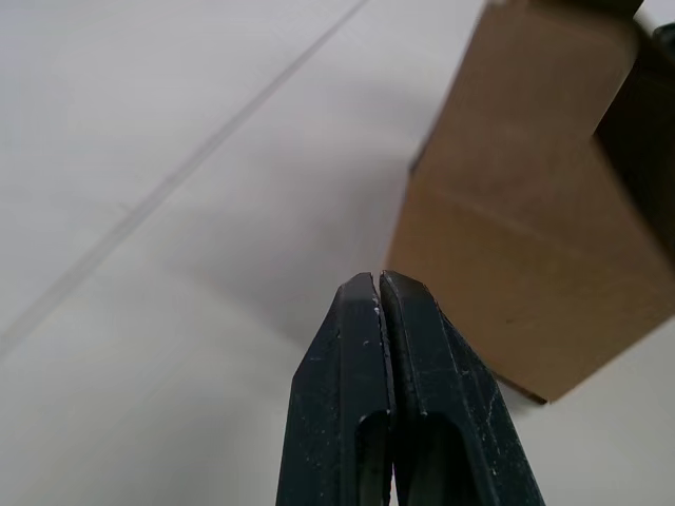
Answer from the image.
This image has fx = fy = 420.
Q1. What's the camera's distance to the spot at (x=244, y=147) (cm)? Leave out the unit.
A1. 20.3

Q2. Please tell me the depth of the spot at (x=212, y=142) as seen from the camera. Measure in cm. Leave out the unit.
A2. 20.3

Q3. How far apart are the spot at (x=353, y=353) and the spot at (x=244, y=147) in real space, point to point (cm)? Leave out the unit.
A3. 16.1

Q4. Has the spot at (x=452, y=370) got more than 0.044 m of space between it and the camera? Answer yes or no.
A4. Yes

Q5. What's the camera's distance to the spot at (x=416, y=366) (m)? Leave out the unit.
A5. 0.062

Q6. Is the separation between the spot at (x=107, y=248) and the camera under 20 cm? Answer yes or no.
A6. Yes

